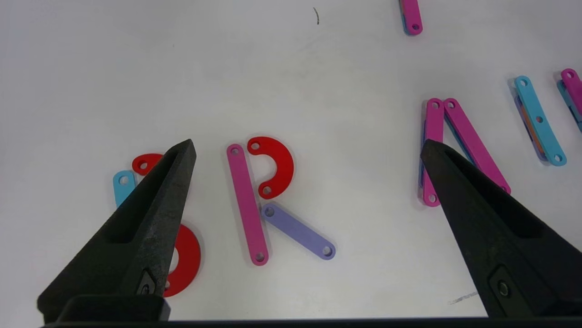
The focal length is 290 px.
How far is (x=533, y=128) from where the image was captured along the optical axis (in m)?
0.353

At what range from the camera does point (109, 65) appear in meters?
0.343

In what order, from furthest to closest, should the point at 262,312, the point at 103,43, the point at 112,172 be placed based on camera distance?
the point at 103,43 → the point at 112,172 → the point at 262,312

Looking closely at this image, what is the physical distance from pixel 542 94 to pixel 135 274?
1.617ft

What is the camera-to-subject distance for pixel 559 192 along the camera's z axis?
0.342 meters

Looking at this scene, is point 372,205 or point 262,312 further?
point 372,205

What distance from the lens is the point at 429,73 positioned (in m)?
0.373

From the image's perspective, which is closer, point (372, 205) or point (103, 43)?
point (372, 205)

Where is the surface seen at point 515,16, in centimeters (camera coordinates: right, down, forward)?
(32.1, -20.4, 41.0)

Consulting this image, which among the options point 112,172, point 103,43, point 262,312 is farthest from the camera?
point 103,43

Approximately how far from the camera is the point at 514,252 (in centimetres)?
7.3

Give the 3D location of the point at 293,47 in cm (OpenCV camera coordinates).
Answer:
(0.8, -14.4, 36.8)

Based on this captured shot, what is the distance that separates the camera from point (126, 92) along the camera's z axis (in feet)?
1.101

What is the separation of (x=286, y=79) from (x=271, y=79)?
0.018 meters

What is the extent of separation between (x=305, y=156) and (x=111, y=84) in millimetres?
239

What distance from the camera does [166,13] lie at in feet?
1.206

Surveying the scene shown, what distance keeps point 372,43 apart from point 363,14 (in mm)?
45

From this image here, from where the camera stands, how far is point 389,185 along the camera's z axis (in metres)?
0.328

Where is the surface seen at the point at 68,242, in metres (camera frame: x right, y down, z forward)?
(-0.217, 0.080, 0.287)

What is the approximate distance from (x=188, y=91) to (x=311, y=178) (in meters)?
0.175

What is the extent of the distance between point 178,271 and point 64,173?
0.162 m

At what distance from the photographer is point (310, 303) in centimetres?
28.9

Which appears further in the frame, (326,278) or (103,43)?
(103,43)
